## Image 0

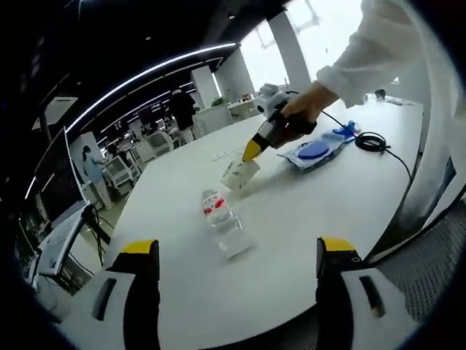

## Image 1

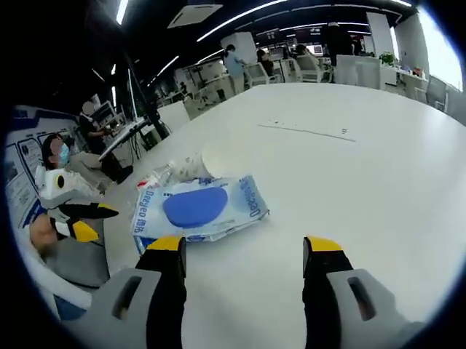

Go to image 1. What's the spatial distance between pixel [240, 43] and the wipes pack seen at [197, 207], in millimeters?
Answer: About 5744 millimeters.
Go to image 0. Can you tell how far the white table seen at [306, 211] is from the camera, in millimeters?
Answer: About 251 millimeters.
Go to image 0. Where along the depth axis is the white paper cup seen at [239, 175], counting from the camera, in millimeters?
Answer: About 352 millimeters.
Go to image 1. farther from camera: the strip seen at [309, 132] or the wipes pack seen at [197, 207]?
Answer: The strip.
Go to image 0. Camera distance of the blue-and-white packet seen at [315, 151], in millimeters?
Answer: About 384 millimeters.
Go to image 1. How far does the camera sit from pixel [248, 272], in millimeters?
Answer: About 157 millimeters.
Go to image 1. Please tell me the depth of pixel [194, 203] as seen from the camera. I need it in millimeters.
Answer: About 228 millimeters.
